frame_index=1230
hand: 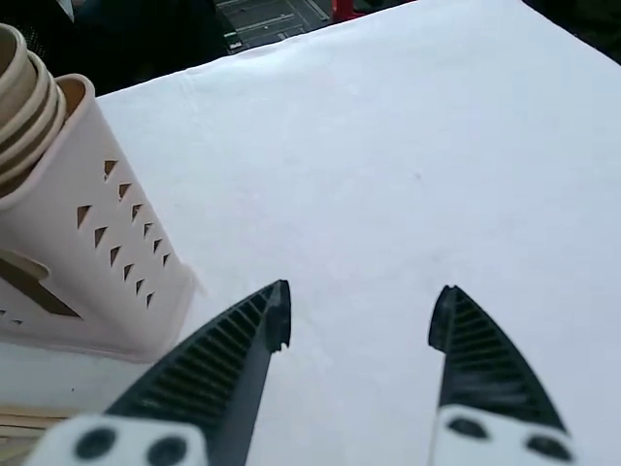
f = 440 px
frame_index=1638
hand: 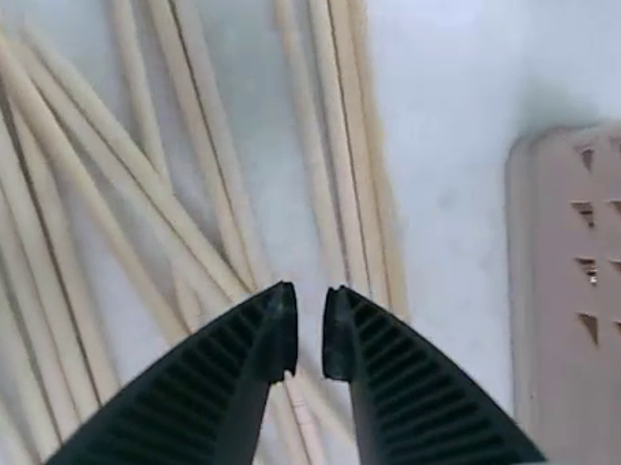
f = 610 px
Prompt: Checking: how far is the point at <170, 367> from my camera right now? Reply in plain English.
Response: It's roughly 107 mm from the lens.

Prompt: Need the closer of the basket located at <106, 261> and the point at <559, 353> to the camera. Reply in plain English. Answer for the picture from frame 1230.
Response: I'd say the basket located at <106, 261>.

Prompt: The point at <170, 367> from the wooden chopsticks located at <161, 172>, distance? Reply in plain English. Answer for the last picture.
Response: 80 mm or so.

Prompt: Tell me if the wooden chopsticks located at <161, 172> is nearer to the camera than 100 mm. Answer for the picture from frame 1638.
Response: No

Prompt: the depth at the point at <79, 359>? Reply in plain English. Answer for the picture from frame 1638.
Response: It's about 170 mm away.

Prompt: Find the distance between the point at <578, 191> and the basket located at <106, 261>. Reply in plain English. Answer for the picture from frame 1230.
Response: About 335 mm, straight-line.

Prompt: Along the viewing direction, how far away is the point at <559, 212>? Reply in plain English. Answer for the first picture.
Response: I'd say 333 mm.

